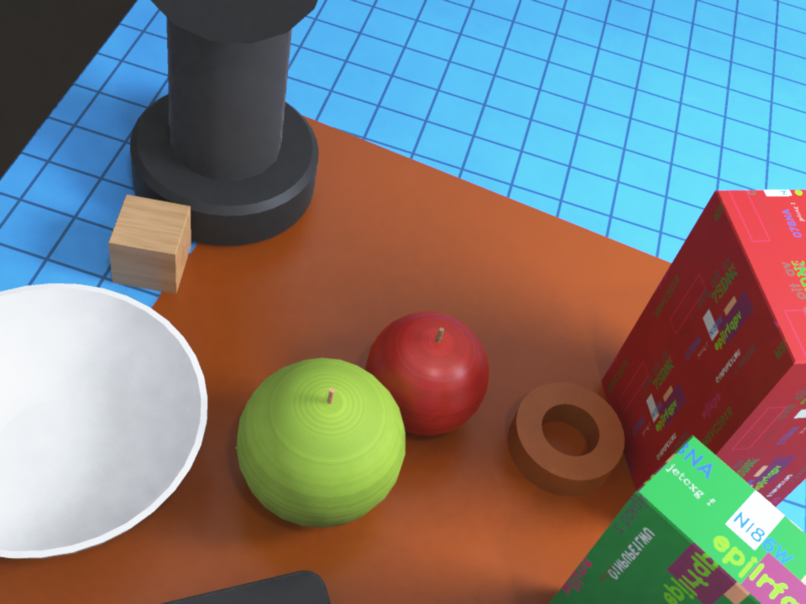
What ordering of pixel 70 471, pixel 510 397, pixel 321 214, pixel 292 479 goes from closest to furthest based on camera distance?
pixel 292 479
pixel 70 471
pixel 510 397
pixel 321 214

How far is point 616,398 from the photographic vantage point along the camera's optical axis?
567 mm

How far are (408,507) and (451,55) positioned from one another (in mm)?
366

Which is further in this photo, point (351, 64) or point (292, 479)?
point (351, 64)

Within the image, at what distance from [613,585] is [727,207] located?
0.571ft

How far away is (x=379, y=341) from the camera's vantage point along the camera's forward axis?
1.715ft

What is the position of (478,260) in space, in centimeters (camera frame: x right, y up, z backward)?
(4.7, 2.6, -62.8)

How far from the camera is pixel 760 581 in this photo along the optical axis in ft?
1.14

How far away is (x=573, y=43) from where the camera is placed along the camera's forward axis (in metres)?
0.78

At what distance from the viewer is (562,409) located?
555 mm

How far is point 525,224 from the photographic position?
65.3cm

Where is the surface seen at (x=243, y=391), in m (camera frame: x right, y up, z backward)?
(-0.086, -0.048, -0.544)

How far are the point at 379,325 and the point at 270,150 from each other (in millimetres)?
120

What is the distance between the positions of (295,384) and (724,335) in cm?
19.7

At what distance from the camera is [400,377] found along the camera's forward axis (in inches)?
19.88

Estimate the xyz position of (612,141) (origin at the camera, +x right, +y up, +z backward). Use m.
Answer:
(0.149, 0.114, -0.716)

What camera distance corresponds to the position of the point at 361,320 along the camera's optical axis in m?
0.58

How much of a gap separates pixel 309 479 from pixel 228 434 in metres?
0.09

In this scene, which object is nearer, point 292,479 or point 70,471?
point 292,479

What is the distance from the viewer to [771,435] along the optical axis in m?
0.46

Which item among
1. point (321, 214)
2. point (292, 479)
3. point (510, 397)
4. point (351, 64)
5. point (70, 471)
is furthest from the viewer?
point (351, 64)

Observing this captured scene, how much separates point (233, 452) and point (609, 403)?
0.21 m
